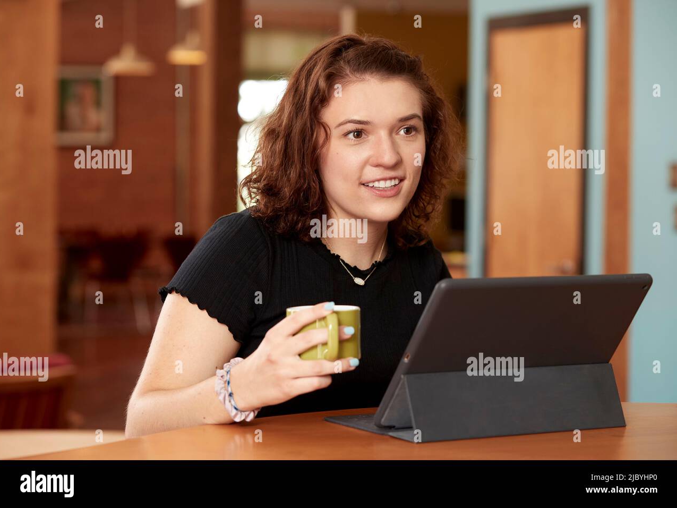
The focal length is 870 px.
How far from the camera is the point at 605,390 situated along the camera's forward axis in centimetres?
158

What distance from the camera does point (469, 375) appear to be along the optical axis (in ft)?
4.73

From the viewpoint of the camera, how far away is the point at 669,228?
441 cm

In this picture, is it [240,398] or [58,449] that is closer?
[240,398]

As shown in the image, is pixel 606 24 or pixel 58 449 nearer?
pixel 58 449

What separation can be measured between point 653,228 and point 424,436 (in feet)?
11.1

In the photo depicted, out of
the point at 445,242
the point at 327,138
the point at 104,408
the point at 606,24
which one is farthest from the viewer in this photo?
the point at 445,242

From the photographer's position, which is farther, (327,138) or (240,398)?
(327,138)

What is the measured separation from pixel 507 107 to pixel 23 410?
12.2 feet

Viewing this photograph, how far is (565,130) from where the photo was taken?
5023 millimetres

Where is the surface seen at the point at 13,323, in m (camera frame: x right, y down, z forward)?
(-1.77, 0.38, 4.75)

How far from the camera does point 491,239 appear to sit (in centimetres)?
546

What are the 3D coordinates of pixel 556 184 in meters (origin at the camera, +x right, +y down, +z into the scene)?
(1.27, -0.40, 5.07)

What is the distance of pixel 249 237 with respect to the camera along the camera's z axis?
1.89 m

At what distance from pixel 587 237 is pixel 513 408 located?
3638mm

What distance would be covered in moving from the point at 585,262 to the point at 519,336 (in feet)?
12.1

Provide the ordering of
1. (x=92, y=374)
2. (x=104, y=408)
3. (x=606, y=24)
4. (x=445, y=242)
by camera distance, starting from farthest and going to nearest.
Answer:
(x=445, y=242)
(x=92, y=374)
(x=104, y=408)
(x=606, y=24)

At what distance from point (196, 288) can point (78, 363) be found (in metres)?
6.04

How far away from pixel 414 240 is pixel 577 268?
300cm

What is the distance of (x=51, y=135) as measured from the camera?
187 inches

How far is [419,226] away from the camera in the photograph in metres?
2.30

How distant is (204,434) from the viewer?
1.47m
